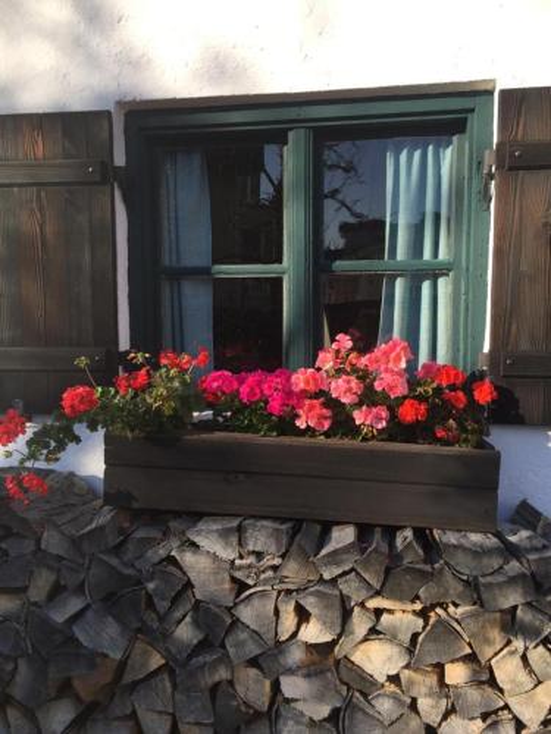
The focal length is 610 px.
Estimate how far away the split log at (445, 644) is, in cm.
188.3
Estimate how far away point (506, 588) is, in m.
1.859
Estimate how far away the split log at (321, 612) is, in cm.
192.1
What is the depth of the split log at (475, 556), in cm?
187.9
